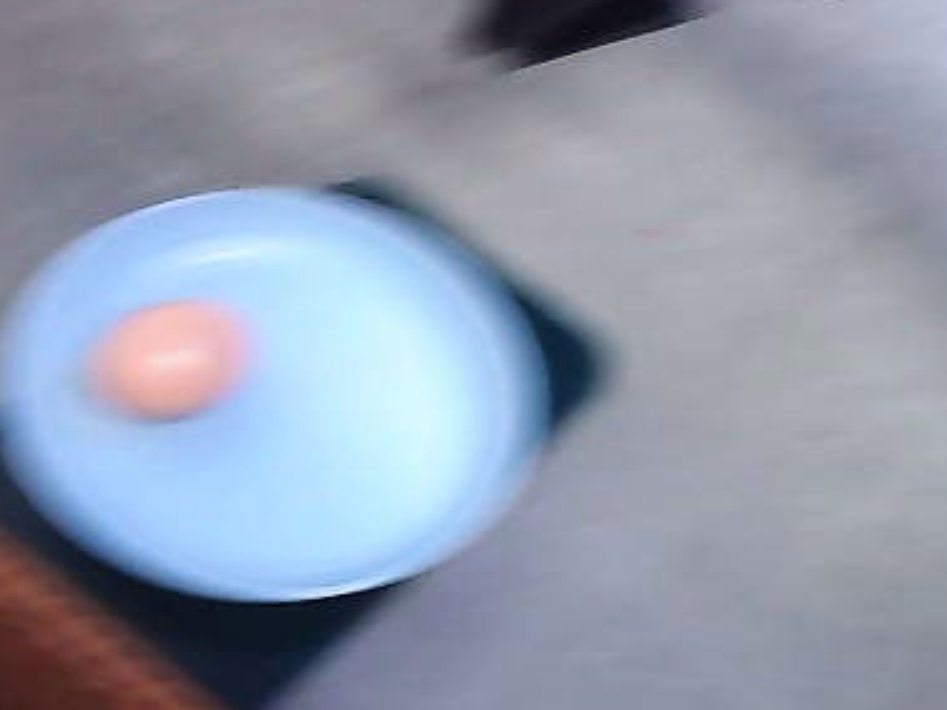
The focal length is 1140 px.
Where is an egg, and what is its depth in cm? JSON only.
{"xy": [175, 353], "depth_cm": 47.4}
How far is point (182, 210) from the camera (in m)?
0.510
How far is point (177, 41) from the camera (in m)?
0.600
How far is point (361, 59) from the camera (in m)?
0.616
